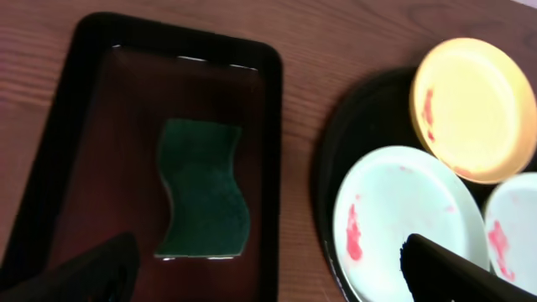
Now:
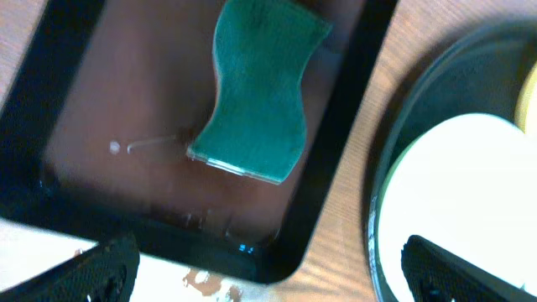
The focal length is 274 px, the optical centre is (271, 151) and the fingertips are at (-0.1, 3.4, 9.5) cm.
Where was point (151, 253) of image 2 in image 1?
out of view
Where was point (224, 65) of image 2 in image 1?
[169, 182]
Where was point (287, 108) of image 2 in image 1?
[227, 196]
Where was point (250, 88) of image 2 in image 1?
[193, 192]
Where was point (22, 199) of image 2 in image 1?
out of view
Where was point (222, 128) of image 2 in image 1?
[180, 230]
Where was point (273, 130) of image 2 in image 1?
[221, 216]
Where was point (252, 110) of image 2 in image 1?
[199, 208]
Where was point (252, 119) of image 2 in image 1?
[201, 214]
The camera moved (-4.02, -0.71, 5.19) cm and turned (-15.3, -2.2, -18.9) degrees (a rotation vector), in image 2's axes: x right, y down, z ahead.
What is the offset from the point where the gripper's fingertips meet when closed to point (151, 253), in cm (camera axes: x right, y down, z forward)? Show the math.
Match in image 1: out of view, so can't triangulate
Estimated depth: about 16.6 cm
Right of the camera = (x - centre x) * depth / focal length = (151 - 271) * 16.6 / 274 = -7.3 cm
Down from the camera = (y - centre y) * depth / focal length = (253 - 151) * 16.6 / 274 = 6.2 cm
From the fingertips = (right, down, depth) - fingertips = (-7.3, 6.2, 16.6) - (-0.1, 3.4, 9.5) = (-7.2, 2.8, 7.1) cm
Would the fingertips close on that exact spot? no
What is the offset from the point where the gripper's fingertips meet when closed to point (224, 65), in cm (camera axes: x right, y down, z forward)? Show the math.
Match in image 1: (169, 182)
Lens distortion: small
With the camera's turn undone = (169, 182) rotated by (15.3, 2.2, 18.9) degrees = (186, 76)
Parallax in x = 186 - 224 = -38 px
Pixels from centre = 186 - 271 = -85 px
Depth = (focal length * move right - pixels from centre * move ahead) / parallax = (274 * (-4.02) - (-85) * 5.19) / (-38) = (-1101.48 - (-441.15)) / (-38) = -660.33 / (-38) = 17.4 cm
Right of the camera = (x - centre x) * depth / focal length = (224 - 271) * 17.4 / 274 = -3.0 cm
Down from the camera = (y - centre y) * depth / focal length = (65 - 151) * 17.4 / 274 = -5.5 cm
From the fingertips = (right, down, depth) - fingertips = (-3.0, -5.5, 17.4) - (-0.1, 3.4, 9.5) = (-2.9, -8.9, 7.9) cm
Would the fingertips close on that exact spot? no
